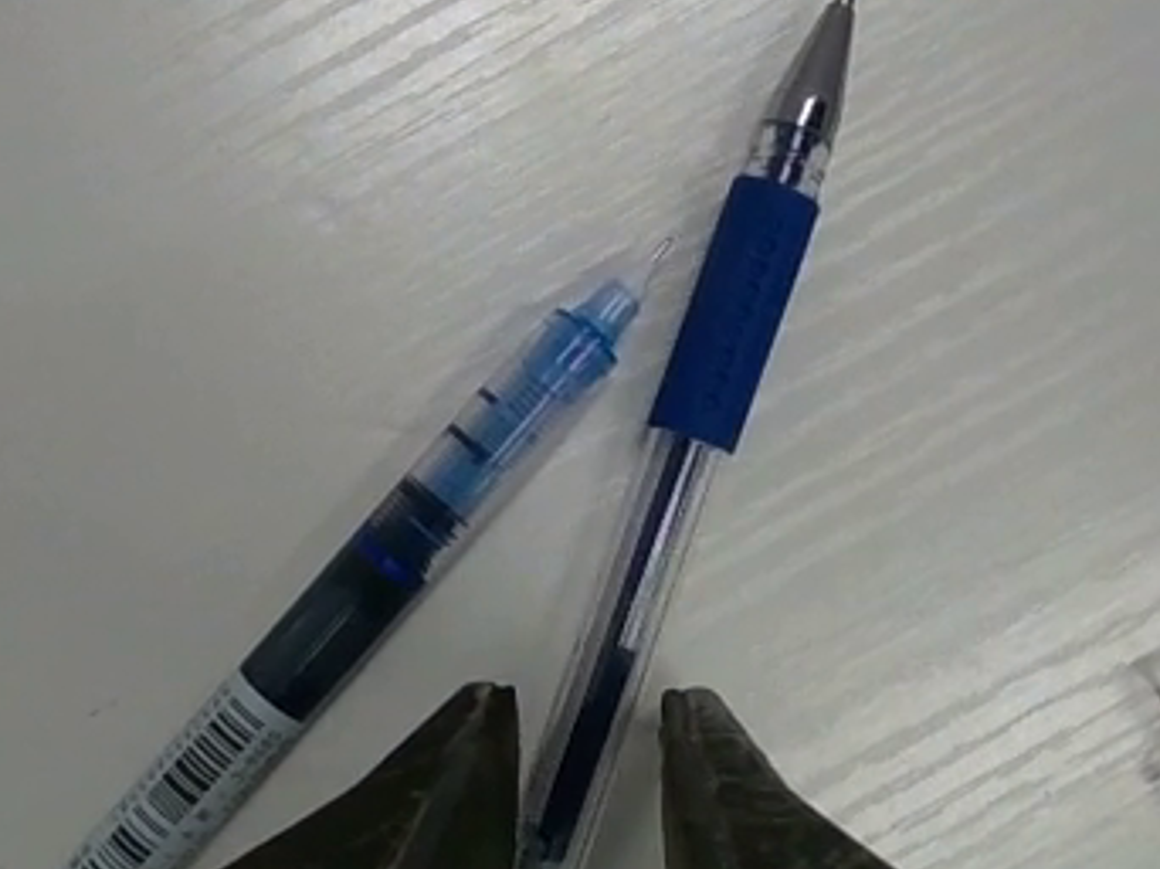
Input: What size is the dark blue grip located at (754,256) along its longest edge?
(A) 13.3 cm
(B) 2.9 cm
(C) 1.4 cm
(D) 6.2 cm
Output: B
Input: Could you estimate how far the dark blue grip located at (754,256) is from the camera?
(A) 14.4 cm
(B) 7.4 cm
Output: A
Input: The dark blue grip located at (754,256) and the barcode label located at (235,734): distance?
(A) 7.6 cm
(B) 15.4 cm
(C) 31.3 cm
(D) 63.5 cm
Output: A
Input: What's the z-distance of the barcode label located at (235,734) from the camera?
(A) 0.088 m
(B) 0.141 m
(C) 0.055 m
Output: B
